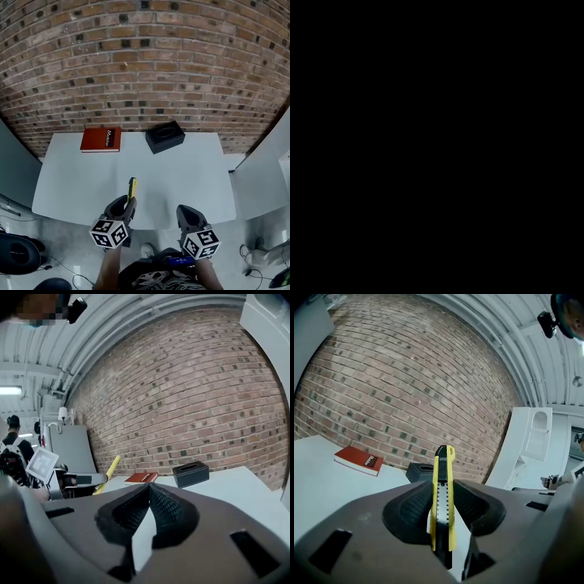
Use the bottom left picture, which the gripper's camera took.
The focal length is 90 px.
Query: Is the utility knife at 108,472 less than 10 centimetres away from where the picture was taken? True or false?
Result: false
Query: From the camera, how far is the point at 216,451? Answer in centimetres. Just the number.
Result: 46.3
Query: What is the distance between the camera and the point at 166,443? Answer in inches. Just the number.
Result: 24.8
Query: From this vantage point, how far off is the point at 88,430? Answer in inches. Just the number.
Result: 46.0
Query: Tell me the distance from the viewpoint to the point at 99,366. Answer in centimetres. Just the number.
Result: 94.1
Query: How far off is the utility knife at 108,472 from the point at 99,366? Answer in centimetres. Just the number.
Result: 143.7
